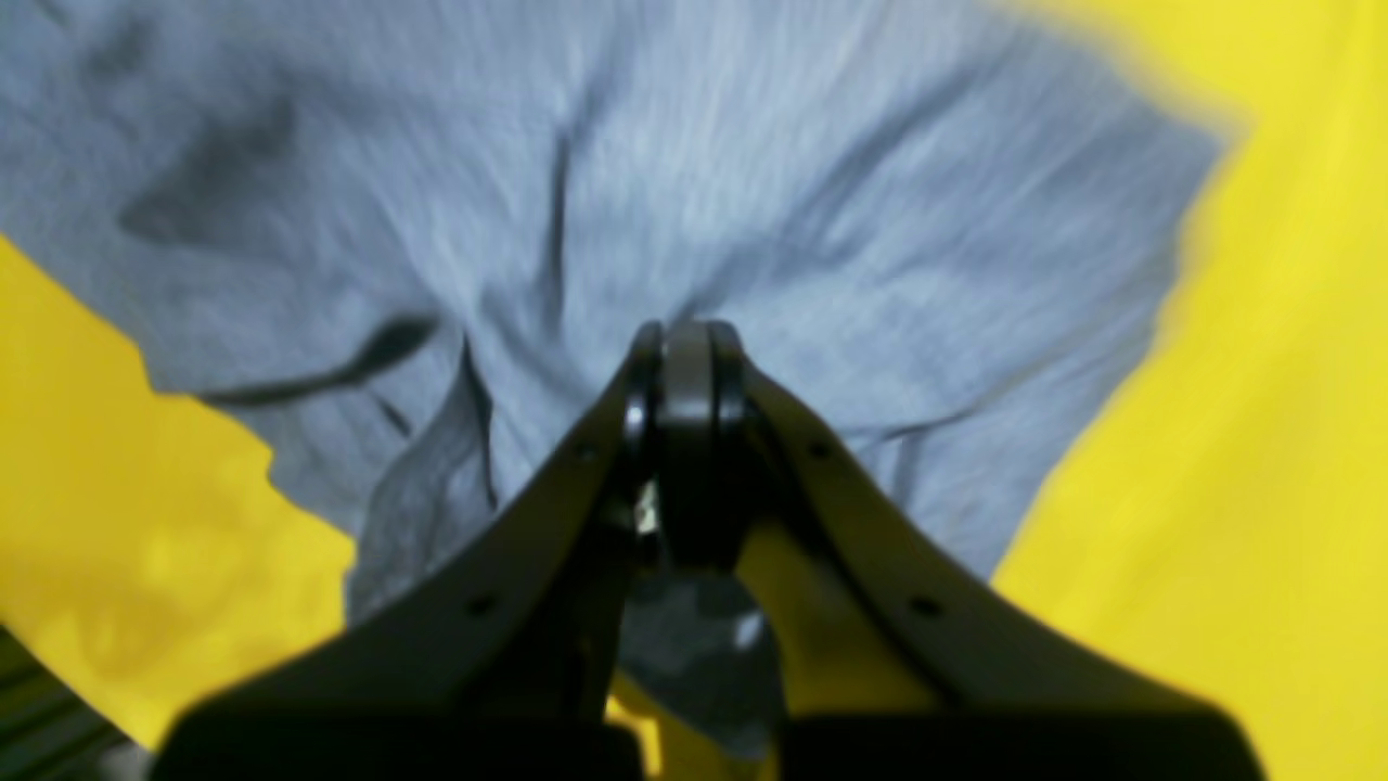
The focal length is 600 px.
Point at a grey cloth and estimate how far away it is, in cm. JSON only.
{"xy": [782, 162], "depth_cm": 17.8}
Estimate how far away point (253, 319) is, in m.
0.17
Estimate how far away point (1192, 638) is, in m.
0.19
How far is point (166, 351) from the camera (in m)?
0.17
